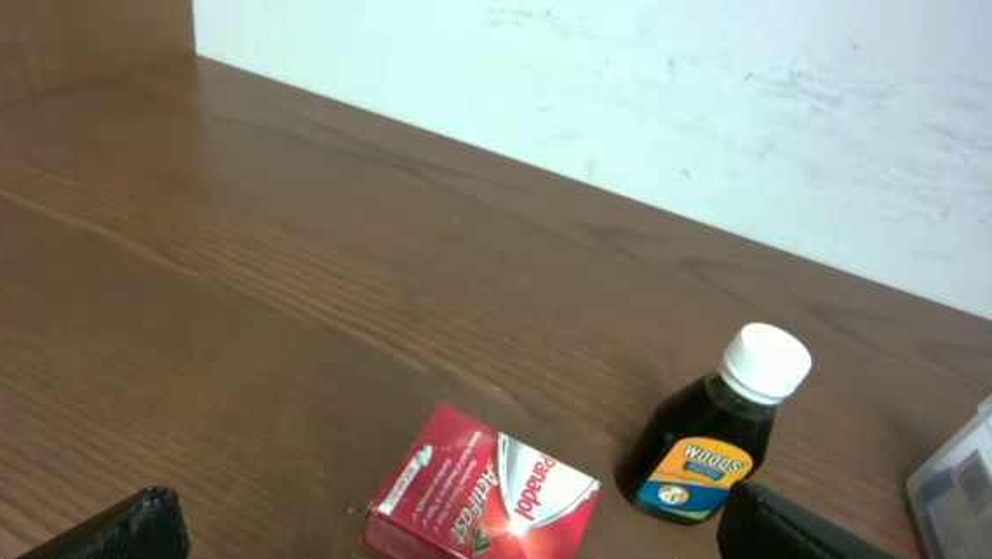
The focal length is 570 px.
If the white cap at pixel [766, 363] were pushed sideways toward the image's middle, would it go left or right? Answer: left
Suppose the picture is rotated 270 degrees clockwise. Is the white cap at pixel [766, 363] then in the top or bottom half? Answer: top
